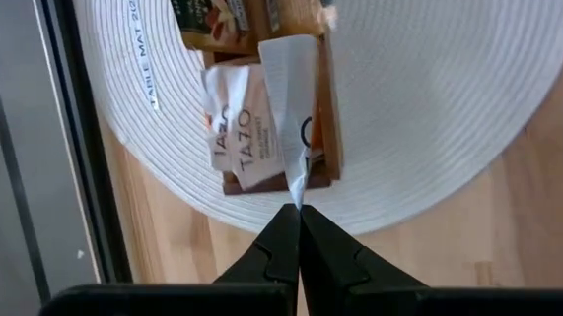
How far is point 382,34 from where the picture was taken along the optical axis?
0.736ft

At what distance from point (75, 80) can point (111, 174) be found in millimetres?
90

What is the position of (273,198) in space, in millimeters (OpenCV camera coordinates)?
(-7, 33, 259)

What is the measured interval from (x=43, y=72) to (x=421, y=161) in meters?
0.364

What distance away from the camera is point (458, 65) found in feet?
0.708

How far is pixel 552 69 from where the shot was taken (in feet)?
0.669

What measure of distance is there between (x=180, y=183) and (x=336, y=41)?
0.172 m

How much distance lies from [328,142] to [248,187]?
58mm

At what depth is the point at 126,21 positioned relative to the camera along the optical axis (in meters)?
0.268

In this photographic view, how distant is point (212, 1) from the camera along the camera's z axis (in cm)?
19.8

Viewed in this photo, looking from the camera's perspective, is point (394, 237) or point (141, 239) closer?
point (394, 237)

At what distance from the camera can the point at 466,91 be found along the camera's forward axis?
217 millimetres

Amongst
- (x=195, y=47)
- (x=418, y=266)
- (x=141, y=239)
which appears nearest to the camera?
(x=195, y=47)

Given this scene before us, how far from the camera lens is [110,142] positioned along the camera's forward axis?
0.291 metres

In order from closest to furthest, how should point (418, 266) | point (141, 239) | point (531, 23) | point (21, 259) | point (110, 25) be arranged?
point (531, 23), point (418, 266), point (110, 25), point (141, 239), point (21, 259)

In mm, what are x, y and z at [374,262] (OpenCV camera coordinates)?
(19, 22, 66)

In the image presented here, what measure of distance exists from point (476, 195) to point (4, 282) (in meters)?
2.016

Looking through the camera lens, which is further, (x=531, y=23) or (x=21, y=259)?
(x=21, y=259)

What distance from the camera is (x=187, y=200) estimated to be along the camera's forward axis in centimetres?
27.9

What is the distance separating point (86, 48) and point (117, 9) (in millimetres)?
47

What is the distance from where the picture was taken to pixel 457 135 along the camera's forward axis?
222 mm

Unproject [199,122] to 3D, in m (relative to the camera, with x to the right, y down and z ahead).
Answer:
(-0.068, -0.029, 0.265)

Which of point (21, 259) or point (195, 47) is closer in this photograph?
point (195, 47)
